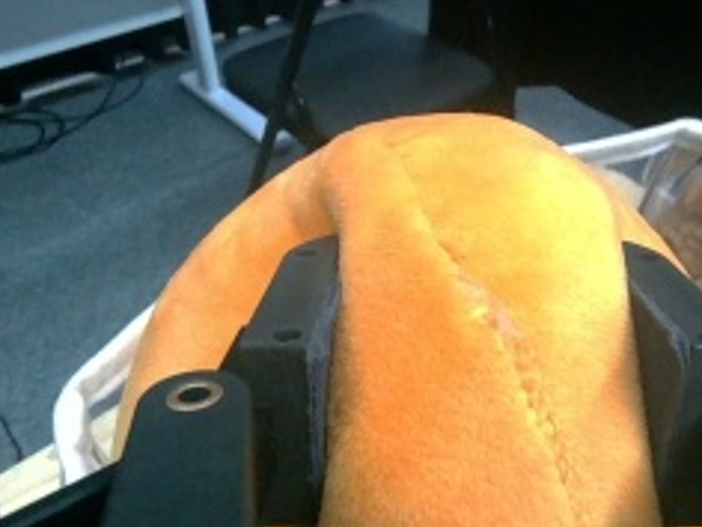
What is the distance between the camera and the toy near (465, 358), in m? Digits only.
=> 0.079
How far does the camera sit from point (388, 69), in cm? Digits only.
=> 108.3
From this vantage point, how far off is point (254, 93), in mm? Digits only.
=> 1052
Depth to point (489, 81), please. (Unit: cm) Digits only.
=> 105.4
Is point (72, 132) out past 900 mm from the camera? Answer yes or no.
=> yes
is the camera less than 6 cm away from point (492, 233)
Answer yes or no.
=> no
